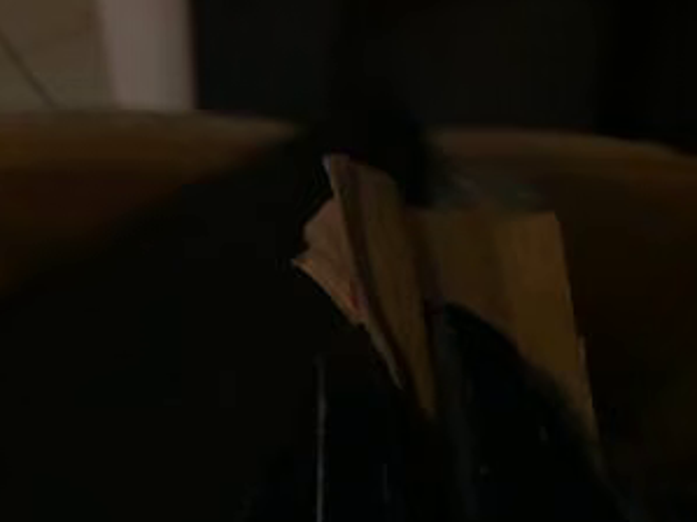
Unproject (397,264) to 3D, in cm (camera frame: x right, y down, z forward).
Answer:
(0.6, 0.0, 11.3)

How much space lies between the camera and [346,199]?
11.9 centimetres

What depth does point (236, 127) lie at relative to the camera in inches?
10.45

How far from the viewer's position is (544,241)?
133 mm

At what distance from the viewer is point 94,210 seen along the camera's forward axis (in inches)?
10.67

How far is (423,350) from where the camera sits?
0.101 m

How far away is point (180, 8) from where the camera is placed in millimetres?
619

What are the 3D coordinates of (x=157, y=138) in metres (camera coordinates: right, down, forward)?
(-0.052, -0.034, 0.259)

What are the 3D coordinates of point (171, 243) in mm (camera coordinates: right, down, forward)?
(-48, -5, 259)

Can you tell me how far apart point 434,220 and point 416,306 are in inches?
0.81

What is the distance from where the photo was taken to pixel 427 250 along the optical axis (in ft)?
0.398

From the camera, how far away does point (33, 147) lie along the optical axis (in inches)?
10.02

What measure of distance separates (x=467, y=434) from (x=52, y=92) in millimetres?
968

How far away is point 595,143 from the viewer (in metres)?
0.280
